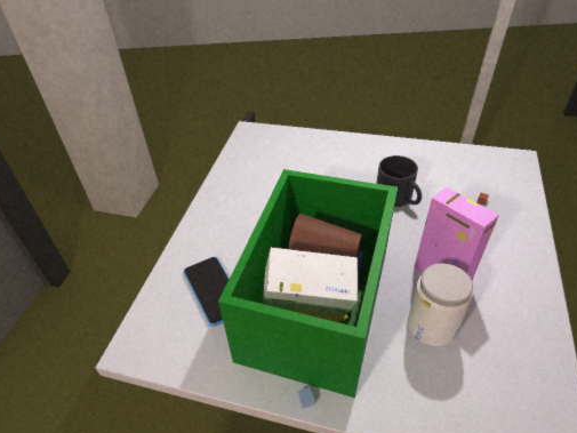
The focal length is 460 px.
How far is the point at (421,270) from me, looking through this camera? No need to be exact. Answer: approximately 86 centimeters
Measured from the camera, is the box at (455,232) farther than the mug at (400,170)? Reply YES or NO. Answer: NO
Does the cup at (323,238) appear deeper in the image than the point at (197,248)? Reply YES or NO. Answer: NO
